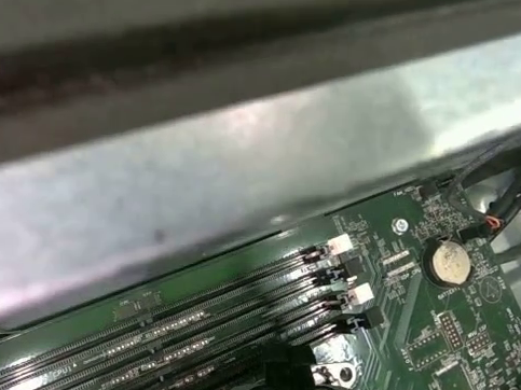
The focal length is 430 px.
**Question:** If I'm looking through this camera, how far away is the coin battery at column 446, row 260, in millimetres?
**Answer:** Approximately 194 mm.

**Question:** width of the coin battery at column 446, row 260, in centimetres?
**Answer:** 2.4 cm wide.

